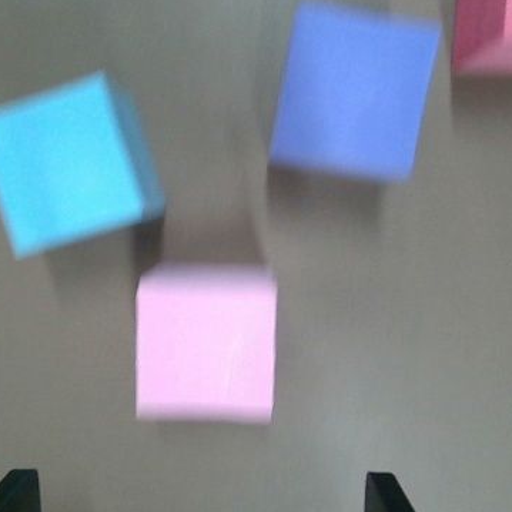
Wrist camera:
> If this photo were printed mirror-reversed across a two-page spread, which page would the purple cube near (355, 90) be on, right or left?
Left
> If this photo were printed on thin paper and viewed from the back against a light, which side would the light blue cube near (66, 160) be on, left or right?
Right
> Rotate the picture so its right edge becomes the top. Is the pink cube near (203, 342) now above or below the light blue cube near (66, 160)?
Above
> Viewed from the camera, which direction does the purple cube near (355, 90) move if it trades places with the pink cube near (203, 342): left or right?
Left
